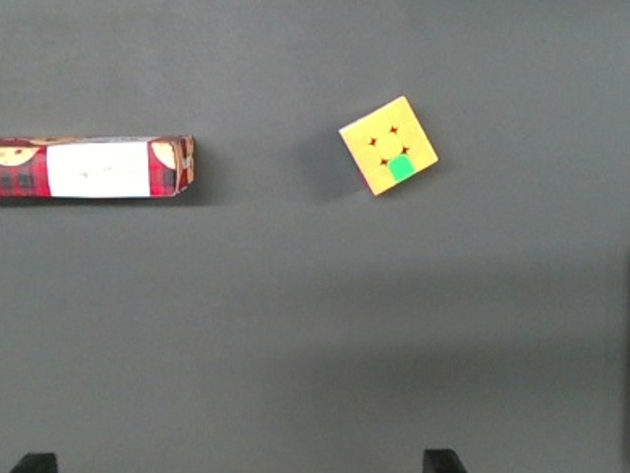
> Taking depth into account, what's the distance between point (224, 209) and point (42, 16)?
21.5 cm
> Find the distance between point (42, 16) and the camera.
49.9 cm
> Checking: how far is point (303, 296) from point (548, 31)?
29.5 cm
